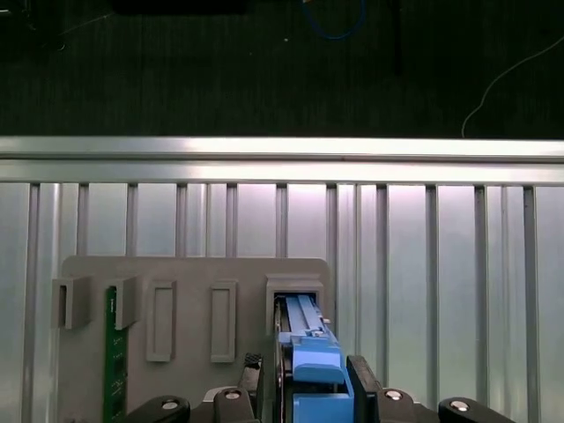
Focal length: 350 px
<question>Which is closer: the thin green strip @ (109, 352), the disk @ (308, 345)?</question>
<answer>The disk.</answer>
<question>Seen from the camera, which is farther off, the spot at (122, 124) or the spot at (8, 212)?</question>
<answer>The spot at (122, 124).</answer>
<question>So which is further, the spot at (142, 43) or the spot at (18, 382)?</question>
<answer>The spot at (142, 43).</answer>
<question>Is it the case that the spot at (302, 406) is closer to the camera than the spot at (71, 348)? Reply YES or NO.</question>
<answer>YES.</answer>
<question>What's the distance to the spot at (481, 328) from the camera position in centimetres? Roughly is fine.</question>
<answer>27 cm.</answer>
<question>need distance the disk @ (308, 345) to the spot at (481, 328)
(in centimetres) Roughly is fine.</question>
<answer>21 cm.</answer>
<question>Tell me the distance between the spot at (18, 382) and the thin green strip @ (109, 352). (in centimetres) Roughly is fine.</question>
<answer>10 cm.</answer>
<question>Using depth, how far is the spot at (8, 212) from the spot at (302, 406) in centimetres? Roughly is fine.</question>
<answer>28 cm.</answer>
